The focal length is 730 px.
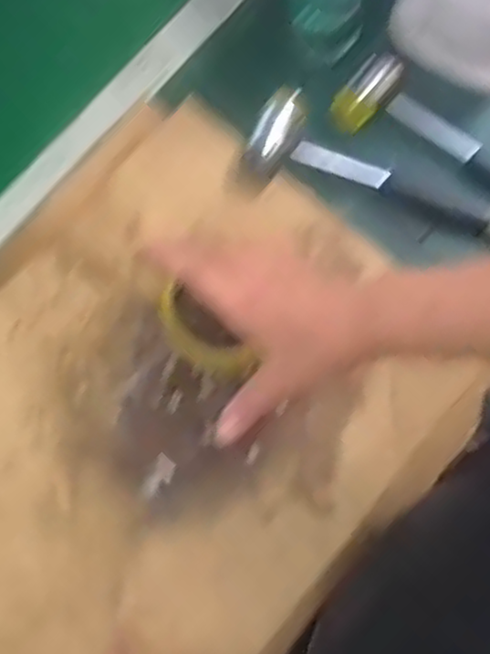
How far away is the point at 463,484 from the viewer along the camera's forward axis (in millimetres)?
400

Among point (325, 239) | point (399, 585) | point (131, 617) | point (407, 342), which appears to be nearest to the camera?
point (399, 585)

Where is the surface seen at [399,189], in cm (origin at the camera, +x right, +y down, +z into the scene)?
(12.8, -11.4, 60.2)

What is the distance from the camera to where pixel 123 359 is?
58.6cm

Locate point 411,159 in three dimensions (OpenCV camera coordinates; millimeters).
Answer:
(141, -142, 613)

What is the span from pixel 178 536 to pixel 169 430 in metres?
0.079

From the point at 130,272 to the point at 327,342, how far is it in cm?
21.4

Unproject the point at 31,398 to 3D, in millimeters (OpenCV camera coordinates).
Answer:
(-170, 57, 581)

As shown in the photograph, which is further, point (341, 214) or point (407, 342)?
point (341, 214)

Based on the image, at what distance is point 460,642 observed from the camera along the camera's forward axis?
38.3 centimetres

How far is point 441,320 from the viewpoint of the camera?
43.3cm

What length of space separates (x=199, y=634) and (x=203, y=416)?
156 millimetres

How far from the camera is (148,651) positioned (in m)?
0.528

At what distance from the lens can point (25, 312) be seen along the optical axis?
0.596 meters

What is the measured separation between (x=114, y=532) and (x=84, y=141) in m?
0.331

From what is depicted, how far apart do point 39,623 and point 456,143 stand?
0.502m

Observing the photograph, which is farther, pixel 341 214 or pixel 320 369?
pixel 341 214

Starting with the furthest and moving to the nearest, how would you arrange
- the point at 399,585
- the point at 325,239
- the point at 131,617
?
the point at 325,239
the point at 131,617
the point at 399,585

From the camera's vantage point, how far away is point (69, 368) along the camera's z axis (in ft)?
1.919

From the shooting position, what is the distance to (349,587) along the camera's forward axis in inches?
15.70

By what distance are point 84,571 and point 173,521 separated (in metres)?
0.079

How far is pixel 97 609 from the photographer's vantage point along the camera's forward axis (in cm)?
56.1

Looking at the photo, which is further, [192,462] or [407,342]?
[192,462]
